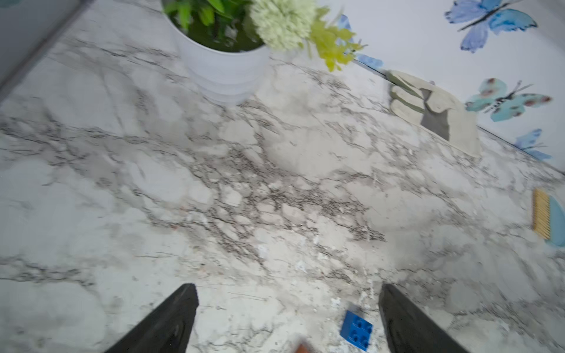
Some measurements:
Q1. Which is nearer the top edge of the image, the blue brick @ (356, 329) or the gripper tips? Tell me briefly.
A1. The gripper tips are nearer the top of the image than the blue brick @ (356, 329).

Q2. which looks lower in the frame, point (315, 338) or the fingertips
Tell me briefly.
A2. Point (315, 338) is lower in the frame.

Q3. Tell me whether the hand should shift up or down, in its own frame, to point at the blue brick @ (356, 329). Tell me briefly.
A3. Move the gripper down.

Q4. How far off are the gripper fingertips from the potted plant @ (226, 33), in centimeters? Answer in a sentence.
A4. The distance from the fingertips to the potted plant @ (226, 33) is 26.5cm.

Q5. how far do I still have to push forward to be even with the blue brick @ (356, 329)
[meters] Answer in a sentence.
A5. The blue brick @ (356, 329) lies ahead of the gripper tips, along the gripper axis, by 0.087m.

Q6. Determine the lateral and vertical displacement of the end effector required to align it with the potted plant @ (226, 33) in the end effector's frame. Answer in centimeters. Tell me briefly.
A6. Move the gripper 7.0cm to the left and 12.7cm up.

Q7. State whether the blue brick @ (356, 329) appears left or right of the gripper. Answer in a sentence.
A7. The side of the gripper that the blue brick @ (356, 329) is on is the right.

